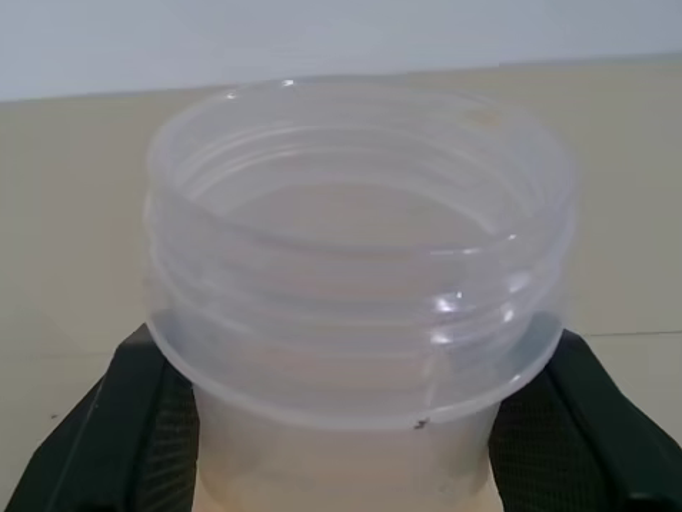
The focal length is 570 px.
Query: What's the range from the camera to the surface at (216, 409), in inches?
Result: 2.7
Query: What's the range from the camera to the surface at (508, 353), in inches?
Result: 2.8
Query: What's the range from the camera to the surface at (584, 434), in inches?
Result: 2.4
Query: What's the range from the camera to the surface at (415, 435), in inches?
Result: 2.6
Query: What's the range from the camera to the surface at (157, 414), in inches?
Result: 2.4
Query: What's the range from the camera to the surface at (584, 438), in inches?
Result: 2.4
